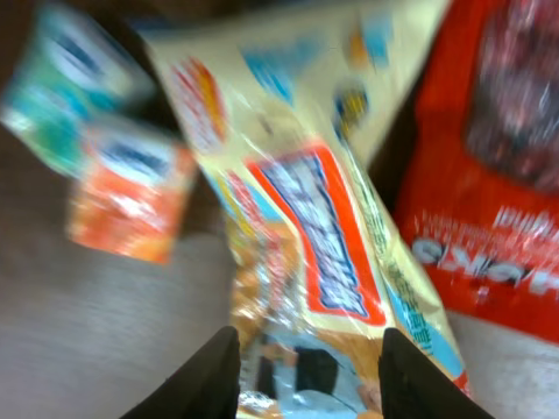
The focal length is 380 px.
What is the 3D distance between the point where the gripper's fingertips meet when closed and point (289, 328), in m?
0.089

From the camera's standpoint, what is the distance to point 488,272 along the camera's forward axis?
0.157 meters

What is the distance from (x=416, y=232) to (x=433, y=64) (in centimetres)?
6.9

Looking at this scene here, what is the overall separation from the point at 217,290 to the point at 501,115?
182mm

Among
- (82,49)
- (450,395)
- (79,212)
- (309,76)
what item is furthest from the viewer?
(79,212)

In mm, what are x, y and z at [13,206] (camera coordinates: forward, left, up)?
(273, 183, 2)

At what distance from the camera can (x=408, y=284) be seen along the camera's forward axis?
0.490ft

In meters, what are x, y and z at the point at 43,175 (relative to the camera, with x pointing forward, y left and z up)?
(0.257, 0.153, 0.022)

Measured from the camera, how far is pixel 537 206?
5.60 inches

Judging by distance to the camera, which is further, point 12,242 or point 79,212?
point 12,242

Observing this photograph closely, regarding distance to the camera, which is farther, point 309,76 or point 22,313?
point 22,313

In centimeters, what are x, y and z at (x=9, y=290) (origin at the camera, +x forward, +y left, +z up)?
(29.8, 20.2, -6.1)

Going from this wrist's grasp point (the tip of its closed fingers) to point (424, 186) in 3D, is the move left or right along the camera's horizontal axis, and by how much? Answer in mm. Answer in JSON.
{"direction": "right", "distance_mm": 55}

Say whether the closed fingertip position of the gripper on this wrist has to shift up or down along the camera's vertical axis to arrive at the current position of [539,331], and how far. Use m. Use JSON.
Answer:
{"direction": "down", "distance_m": 0.021}

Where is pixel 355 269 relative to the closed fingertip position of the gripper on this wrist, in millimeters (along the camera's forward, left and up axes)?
(58, -24, 10)

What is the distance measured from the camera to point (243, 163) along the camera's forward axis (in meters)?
0.159

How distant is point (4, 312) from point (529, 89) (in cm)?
37.4

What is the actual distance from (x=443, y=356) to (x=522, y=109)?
102 mm

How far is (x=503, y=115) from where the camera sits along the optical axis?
5.44 inches

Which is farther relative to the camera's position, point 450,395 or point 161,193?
point 161,193

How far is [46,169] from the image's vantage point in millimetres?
255

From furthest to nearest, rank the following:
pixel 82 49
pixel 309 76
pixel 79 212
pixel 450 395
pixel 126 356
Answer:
pixel 126 356
pixel 79 212
pixel 82 49
pixel 309 76
pixel 450 395

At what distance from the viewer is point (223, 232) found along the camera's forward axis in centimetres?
22.7

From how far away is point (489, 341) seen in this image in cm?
19.5

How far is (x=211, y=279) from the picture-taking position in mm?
239

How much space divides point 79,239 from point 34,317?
13.1 cm

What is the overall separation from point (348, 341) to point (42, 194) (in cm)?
22.2
